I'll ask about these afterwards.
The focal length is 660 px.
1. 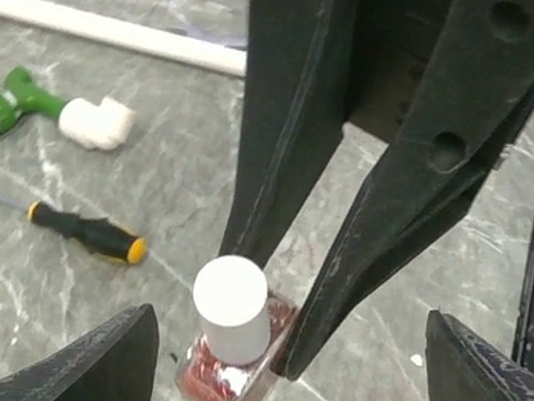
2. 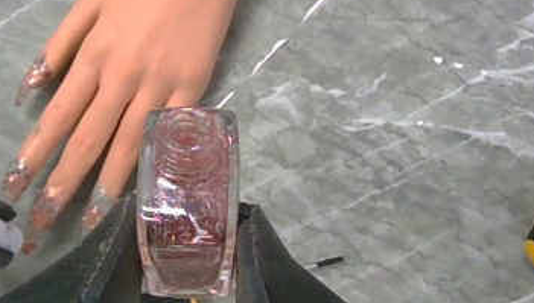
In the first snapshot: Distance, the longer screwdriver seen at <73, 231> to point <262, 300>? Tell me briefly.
The longer screwdriver seen at <73, 231> and point <262, 300> are 434 millimetres apart.
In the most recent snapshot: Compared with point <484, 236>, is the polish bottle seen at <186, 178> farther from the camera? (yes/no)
no
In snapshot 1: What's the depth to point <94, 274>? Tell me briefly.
From the lens, point <94, 274> is about 542 millimetres away.
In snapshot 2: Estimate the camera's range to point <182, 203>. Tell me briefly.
Point <182, 203> appears at a camera distance of 132 millimetres.
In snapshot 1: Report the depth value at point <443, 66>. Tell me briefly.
The estimated depth of point <443, 66> from the camera is 133 millimetres.
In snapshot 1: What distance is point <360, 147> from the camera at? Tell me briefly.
The distance between the lens and point <360, 147> is 663 millimetres.
